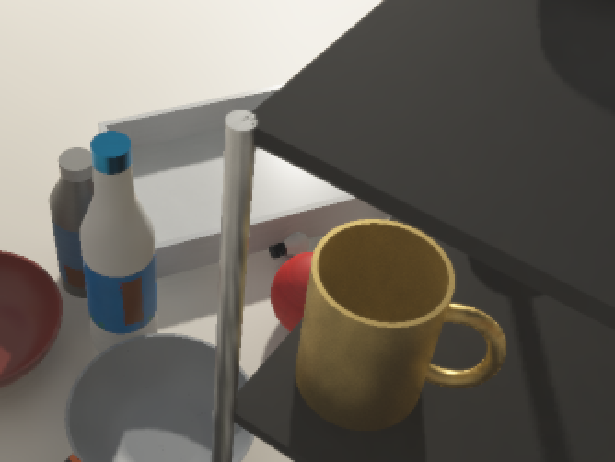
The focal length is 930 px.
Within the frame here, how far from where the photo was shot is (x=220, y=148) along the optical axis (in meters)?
1.025

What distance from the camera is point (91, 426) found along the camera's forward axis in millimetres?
752

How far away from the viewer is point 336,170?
37.0cm

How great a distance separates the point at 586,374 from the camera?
0.582m

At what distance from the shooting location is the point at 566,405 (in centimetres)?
56.4
